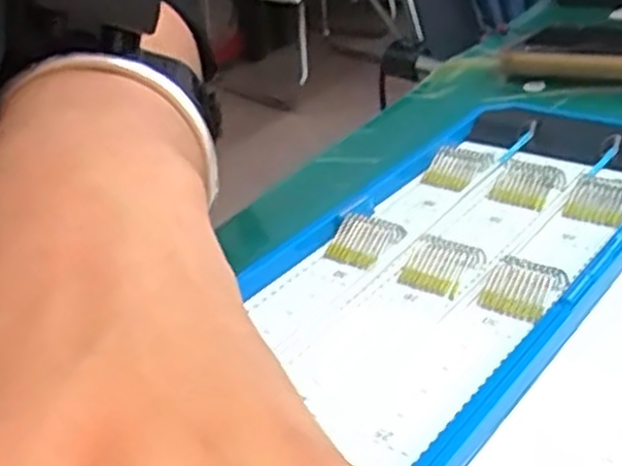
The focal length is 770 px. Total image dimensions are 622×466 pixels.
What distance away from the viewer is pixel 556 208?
0.253 meters

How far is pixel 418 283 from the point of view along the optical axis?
0.223 m

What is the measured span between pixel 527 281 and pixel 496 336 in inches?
0.96

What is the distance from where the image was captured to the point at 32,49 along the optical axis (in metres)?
0.240

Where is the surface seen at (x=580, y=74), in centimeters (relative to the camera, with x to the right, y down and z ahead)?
(12.7, -7.4, 36.5)

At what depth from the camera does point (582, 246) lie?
9.26 inches

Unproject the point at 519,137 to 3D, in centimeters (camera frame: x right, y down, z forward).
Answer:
(8.2, -3.7, 30.1)

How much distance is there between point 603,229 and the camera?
0.238m

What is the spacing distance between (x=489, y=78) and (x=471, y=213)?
0.504 feet

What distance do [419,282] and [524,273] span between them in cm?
3.0

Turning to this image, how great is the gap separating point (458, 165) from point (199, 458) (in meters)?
0.193

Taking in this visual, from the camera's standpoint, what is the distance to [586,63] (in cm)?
36.0

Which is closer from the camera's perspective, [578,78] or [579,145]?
[579,145]

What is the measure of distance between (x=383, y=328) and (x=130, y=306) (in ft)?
0.285

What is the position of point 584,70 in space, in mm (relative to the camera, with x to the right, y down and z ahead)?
(128, -75, 362)

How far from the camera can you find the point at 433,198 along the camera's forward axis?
0.270 meters

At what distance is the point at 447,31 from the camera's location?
2.652 feet

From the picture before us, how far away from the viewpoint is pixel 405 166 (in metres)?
0.295
